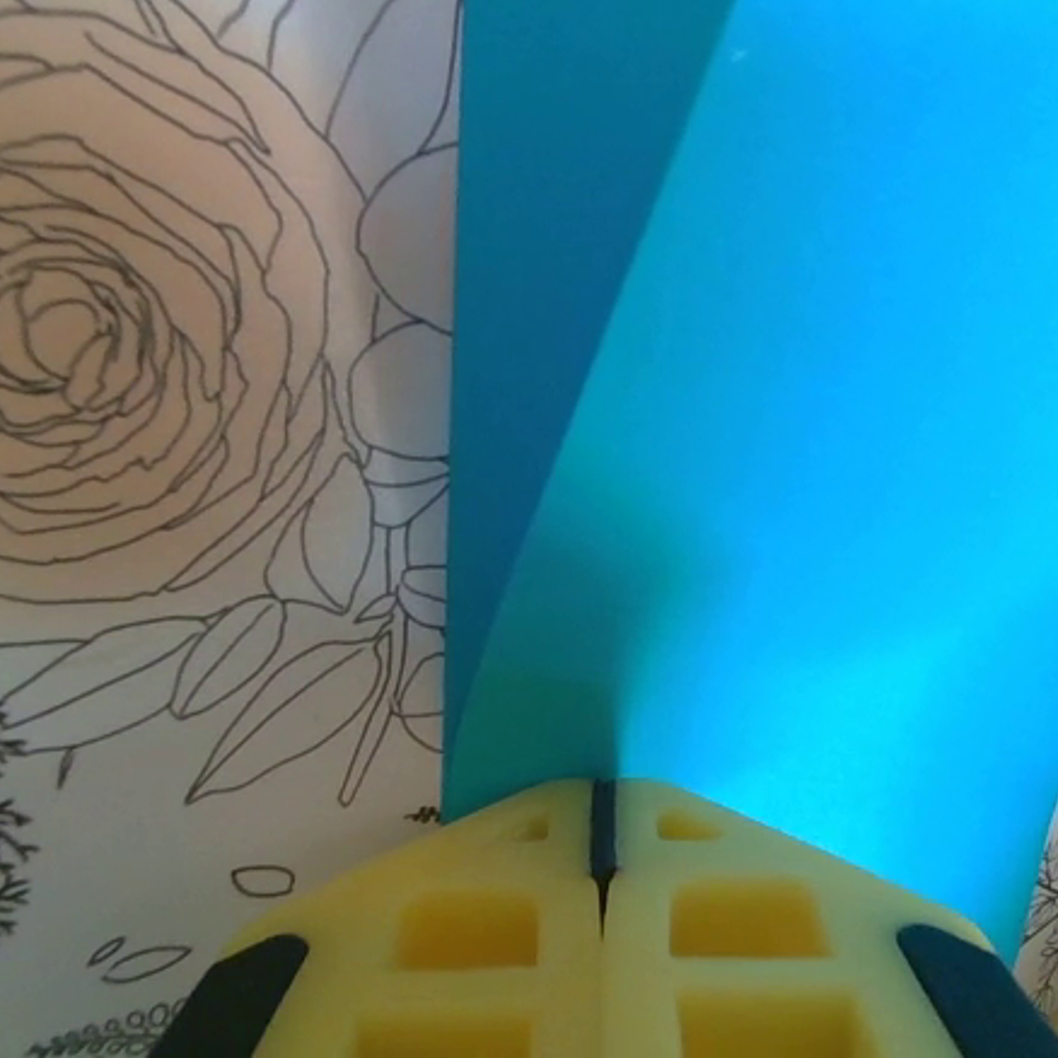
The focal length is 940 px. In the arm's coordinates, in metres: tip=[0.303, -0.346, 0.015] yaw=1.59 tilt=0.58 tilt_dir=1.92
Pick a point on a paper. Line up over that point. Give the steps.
Paper: pixel (914, 382)
Where the gripper would land: (595, 818)
Gap right in the picture ~ 0.039 m
Gap up in the picture ~ 0.041 m
Picture right, in the arm's axes = (cos(yaw), sin(yaw)) = (cos(1.59), sin(1.59)) = (-0.019, 1.000)
Picture up, in the arm's axes = (-sin(yaw), cos(yaw)) = (-1.000, -0.019)
Move = gap right * picture right + gap up * picture up = 0.039 * (-0.019, 1.000) + 0.041 * (-1.000, -0.019) = (-0.042, 0.038) m
Target = tip + move = (0.303, -0.346) + (-0.042, 0.038) = (0.261, -0.308) m
Distance to move = sqrt((-0.042)**2 + 0.038**2) = 0.057 m
Lined up before the move (within 0.02 m)? 0.057 >= 0.02, so no
